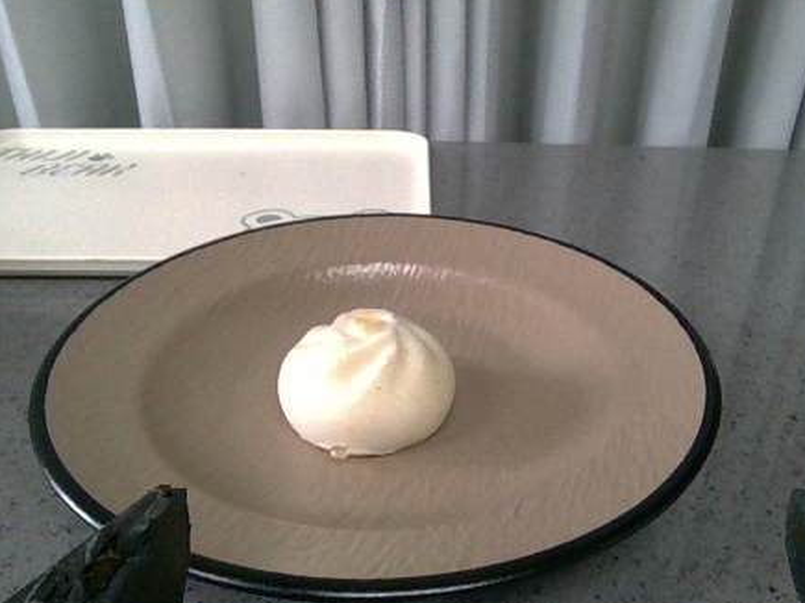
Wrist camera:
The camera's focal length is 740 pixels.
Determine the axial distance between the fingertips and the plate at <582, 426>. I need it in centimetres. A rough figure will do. Roughly 12 cm.
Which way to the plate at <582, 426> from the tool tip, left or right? Should be right.
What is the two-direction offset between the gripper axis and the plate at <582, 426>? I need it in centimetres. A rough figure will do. It's 5 cm right and 8 cm down in the gripper's frame.
